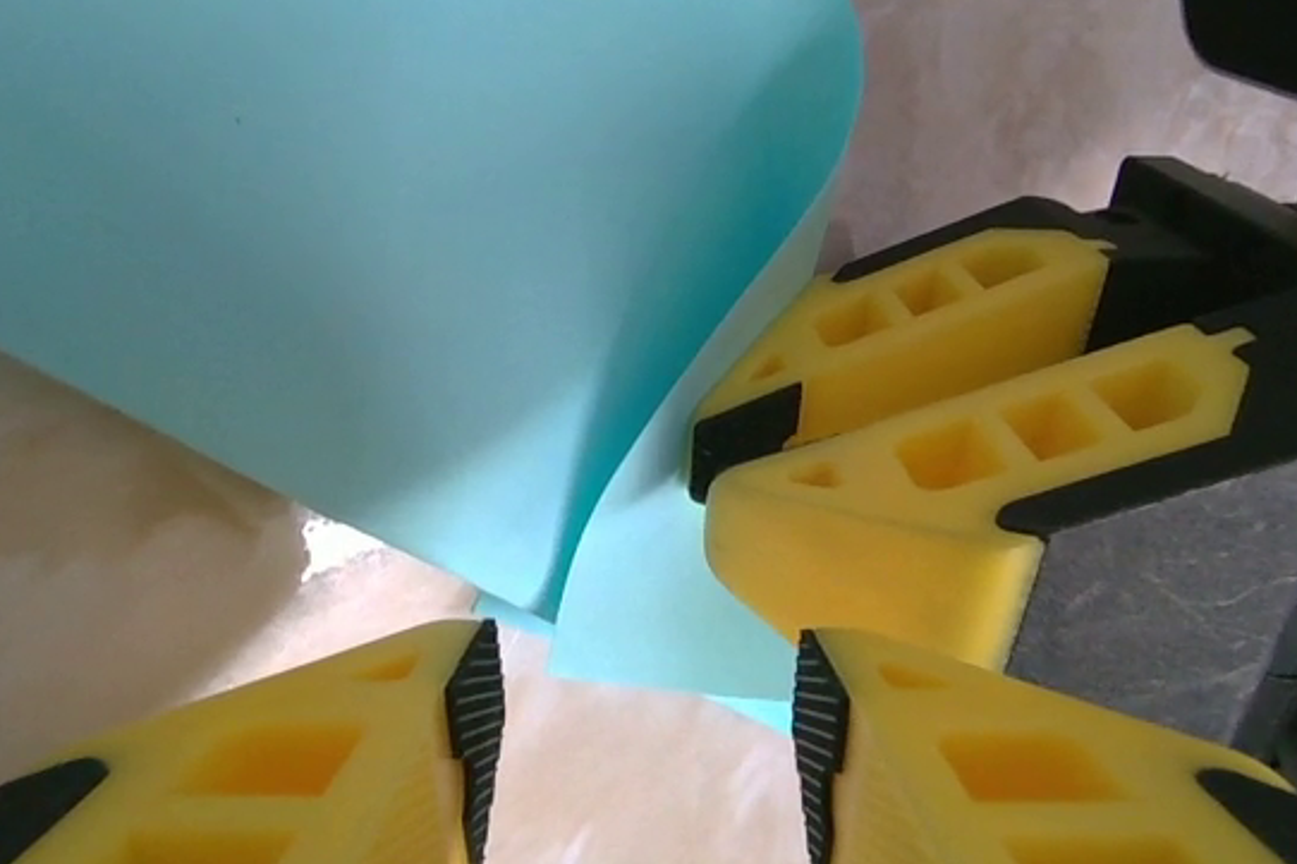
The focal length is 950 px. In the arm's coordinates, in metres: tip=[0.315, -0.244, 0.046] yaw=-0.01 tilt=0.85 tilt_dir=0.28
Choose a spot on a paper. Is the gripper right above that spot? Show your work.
Paper: pixel (367, 101)
Where the gripper would land: (455, 564)
Offset right in the image ≈ -0.009 m
Offset up in the image ≈ 0.055 m
Image right, in the arm's axes = (cos(yaw), sin(yaw)) = (cos(-0.01), sin(-0.01)) = (1.000, -0.010)
Image up, in the arm's axes = (-sin(yaw), cos(yaw)) = (0.010, 1.000)
Move = offset right × image right + offset up × image up = -0.009 × (1.000, -0.010) + 0.055 × (0.010, 1.000) = (-0.008, 0.055) m
Goal = tip + move = (0.315, -0.244) + (-0.008, 0.055) = (0.307, -0.189) m
Length of the move = √((-0.008)² + 0.055²) = 0.056 m
Lined up (within 0.02 m)? 0.056 ≥ 0.02, so no
